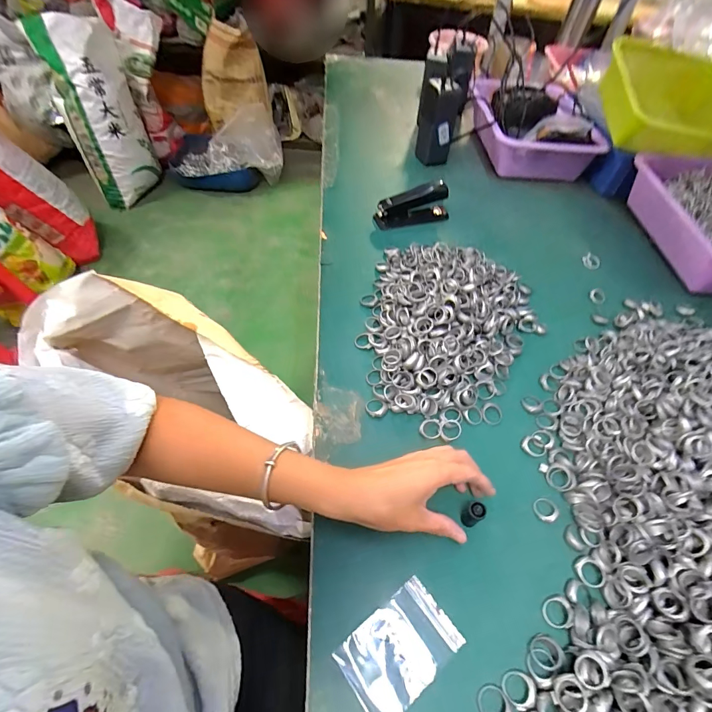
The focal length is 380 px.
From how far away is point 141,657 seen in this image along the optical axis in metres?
0.244

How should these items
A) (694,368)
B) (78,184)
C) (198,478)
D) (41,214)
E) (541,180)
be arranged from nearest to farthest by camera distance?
(198,478) → (694,368) → (541,180) → (41,214) → (78,184)

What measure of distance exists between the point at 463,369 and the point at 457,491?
13.9 centimetres

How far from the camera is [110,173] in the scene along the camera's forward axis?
1.876 m

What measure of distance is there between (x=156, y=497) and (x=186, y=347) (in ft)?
0.887

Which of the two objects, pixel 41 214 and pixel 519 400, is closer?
pixel 519 400

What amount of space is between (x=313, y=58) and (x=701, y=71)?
1.858 m

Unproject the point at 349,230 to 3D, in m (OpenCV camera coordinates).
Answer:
(-0.009, -0.207, 0.635)

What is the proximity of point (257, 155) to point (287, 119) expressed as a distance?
53.0 cm

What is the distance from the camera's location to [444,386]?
0.414m

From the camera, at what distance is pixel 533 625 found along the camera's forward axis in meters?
0.294

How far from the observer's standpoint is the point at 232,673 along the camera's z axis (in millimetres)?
359

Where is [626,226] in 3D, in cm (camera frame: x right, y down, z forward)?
(52.2, -24.9, 70.6)

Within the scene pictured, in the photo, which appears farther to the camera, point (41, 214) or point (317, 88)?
point (317, 88)

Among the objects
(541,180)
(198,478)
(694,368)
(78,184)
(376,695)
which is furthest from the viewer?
(78,184)

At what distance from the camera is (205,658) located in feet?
1.141

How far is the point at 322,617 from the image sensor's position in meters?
0.294

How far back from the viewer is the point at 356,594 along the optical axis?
30.5 cm

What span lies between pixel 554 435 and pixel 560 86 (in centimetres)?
87.8

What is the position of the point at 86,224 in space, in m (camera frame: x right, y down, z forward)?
(-1.122, -0.545, 1.678)

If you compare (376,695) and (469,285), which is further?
(469,285)

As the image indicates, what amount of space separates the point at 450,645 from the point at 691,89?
3.300ft

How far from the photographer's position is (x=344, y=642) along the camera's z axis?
0.285 metres
